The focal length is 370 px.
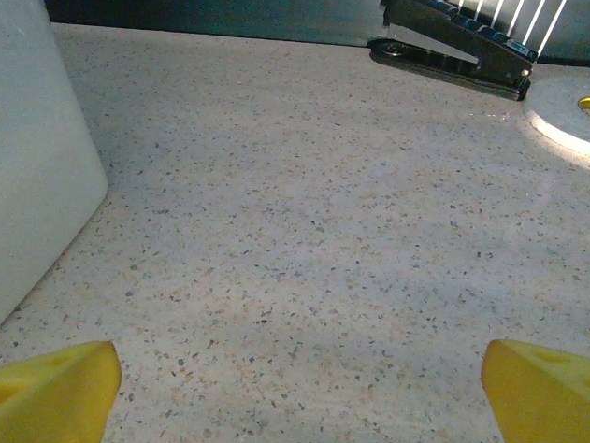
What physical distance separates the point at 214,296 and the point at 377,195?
12.5 cm

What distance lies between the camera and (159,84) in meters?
0.347

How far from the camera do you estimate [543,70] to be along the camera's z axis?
0.370 meters

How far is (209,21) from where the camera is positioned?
417 mm

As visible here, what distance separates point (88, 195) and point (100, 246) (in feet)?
0.105

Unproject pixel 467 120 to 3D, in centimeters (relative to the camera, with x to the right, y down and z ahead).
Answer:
(14.6, -8.6, 31.0)

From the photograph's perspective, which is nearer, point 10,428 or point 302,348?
point 10,428

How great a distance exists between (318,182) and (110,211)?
0.137 meters

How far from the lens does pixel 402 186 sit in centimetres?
25.3

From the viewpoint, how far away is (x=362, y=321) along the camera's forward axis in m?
0.184

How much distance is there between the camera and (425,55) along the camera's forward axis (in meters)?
0.366

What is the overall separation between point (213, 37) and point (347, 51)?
0.156 metres

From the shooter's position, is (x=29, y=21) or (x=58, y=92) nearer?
(x=29, y=21)

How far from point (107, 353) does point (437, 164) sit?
0.809 feet

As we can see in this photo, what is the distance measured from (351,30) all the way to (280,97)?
0.451 ft

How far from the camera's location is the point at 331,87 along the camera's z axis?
13.60 inches

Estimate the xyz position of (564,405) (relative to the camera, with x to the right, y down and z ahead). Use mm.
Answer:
(50, 34, 67)

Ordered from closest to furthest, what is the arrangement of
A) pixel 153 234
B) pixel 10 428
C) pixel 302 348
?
pixel 10 428 < pixel 302 348 < pixel 153 234

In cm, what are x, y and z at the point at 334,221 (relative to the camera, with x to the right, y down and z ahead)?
(2.5, 0.0, 23.0)

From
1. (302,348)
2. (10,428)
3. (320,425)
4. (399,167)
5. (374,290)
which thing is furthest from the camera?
(399,167)

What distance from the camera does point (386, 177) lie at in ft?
0.849

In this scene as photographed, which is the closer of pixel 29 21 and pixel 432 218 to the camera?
pixel 29 21

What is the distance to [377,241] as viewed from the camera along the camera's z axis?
0.719 feet
